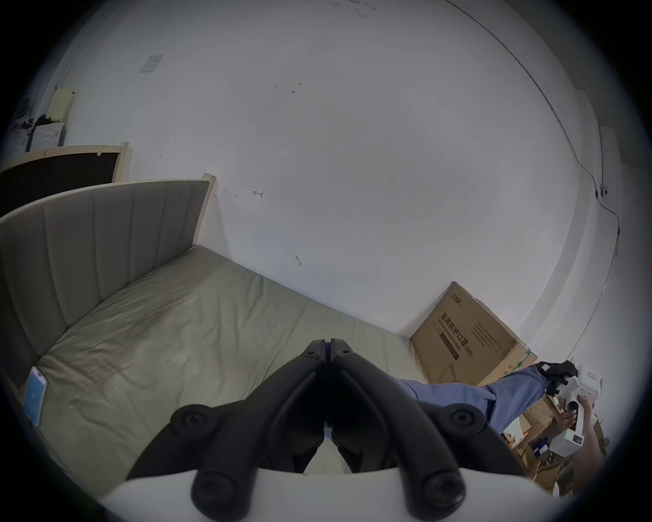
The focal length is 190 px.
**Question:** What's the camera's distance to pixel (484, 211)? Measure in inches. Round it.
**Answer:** 36 inches

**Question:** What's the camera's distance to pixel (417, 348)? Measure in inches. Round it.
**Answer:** 44 inches

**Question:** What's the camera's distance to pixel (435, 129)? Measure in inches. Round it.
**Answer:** 30 inches

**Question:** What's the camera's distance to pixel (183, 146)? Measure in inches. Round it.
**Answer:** 30 inches

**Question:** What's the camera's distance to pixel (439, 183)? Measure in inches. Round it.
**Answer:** 34 inches

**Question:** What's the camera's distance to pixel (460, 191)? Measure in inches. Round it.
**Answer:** 35 inches

